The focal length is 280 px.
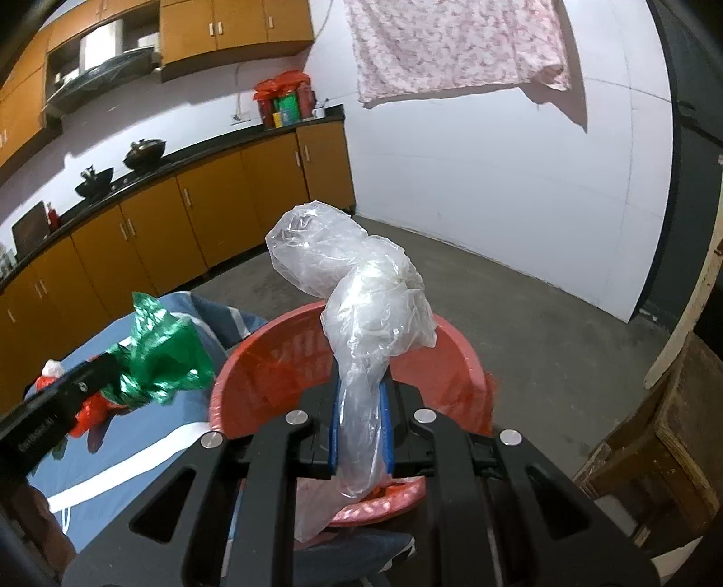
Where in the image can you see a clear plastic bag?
(362,294)

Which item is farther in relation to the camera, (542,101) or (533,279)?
(533,279)

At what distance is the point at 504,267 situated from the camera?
1253mm

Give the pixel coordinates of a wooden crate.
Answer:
(669, 443)

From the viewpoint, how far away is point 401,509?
0.491ft

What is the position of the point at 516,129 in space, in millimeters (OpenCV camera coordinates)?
(631, -671, 862)

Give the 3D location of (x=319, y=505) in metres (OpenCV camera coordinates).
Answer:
(-0.017, 0.084, 0.087)

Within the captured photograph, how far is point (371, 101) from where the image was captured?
4.544ft

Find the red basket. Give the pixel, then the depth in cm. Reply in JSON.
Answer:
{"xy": [253, 375], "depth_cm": 31.2}

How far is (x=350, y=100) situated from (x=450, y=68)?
814mm

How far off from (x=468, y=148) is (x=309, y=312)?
45.79 inches

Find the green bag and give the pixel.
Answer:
(158, 357)

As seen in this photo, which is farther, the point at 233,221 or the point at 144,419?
the point at 233,221

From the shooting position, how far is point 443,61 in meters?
0.897

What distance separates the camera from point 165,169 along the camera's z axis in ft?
3.737

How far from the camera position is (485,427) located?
198 mm

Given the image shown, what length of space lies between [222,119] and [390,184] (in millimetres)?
1382

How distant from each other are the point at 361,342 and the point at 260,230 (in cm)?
174.4

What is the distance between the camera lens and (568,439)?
531 mm

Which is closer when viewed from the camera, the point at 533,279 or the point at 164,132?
the point at 533,279

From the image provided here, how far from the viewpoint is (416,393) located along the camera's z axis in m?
0.090
